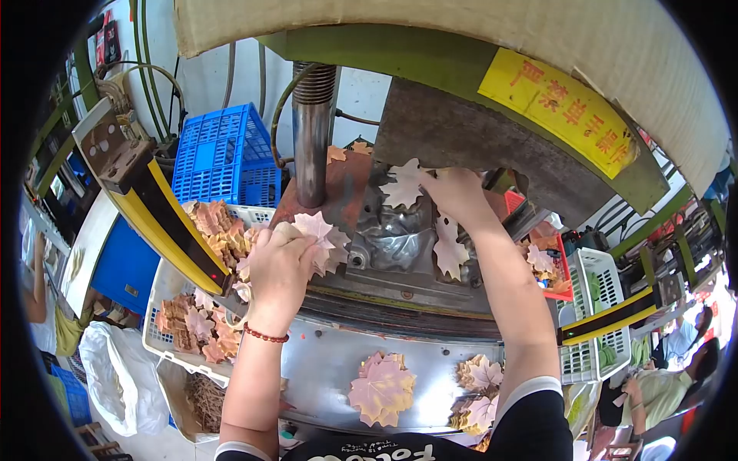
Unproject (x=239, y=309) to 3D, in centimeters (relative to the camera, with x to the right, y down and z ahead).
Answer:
(-22.8, 11.7, 31.4)

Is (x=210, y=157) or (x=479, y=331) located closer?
(x=479, y=331)

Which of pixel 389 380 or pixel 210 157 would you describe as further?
pixel 210 157

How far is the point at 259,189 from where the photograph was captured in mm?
1128

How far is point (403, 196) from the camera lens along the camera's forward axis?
1.222 ft

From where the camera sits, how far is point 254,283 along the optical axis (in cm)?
24.9

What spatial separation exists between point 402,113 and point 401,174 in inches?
10.92

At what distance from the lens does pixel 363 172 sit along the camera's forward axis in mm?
454

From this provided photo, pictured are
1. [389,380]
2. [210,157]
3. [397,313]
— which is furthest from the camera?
[210,157]

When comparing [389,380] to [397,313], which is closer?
[389,380]

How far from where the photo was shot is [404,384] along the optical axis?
12.35 inches

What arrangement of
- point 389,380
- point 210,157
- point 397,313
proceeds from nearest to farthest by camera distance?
point 389,380 < point 397,313 < point 210,157

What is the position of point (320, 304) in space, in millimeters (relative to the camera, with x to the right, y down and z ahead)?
(-103, 113, 374)

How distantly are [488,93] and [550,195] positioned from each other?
0.11 m

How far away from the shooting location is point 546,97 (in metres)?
0.08

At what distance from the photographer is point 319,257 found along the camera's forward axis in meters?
0.32

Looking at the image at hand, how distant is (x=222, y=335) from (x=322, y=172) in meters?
0.46

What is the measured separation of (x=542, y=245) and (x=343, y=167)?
0.55 metres

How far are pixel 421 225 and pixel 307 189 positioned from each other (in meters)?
0.19

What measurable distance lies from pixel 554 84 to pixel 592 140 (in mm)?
45

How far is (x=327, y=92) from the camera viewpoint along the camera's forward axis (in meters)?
0.23

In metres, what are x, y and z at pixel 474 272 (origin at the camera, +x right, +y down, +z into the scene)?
(0.136, 0.053, 0.329)

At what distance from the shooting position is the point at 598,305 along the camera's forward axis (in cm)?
63.9
